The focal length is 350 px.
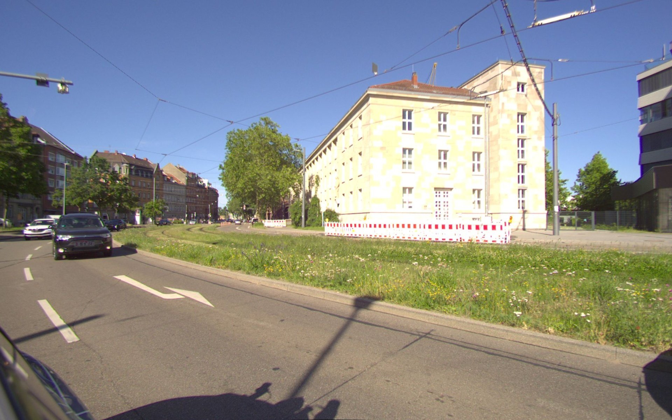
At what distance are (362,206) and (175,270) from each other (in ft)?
79.8

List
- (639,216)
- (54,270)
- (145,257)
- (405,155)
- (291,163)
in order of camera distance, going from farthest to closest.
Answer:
(291,163), (639,216), (405,155), (145,257), (54,270)

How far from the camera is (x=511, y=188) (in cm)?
3250

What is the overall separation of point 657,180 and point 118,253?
40291mm

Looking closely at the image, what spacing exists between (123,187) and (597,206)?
286ft

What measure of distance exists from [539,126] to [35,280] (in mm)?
38009

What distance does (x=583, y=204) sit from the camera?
6850cm

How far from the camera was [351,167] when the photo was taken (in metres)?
37.8

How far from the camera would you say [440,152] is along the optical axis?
33322 mm

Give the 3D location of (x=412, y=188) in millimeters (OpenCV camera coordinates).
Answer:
(7462, -1820, 32012)

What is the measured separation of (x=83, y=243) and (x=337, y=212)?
103 feet

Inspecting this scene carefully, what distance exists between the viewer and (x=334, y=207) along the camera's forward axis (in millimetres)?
45872

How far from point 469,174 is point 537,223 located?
771 cm

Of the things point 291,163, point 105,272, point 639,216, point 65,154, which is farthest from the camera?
point 65,154

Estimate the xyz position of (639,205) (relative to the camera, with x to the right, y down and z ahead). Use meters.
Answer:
(36.69, -0.35, 41.45)

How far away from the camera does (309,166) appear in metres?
65.5

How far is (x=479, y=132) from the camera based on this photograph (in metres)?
34.0

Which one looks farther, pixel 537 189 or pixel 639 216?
pixel 639 216

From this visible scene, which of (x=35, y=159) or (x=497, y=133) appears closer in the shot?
(x=497, y=133)

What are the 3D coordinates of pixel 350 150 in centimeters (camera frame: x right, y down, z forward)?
(214, -600, 3709)

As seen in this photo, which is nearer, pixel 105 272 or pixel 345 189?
pixel 105 272

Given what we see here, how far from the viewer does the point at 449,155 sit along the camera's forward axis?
32803mm

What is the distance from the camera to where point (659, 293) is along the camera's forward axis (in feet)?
17.4
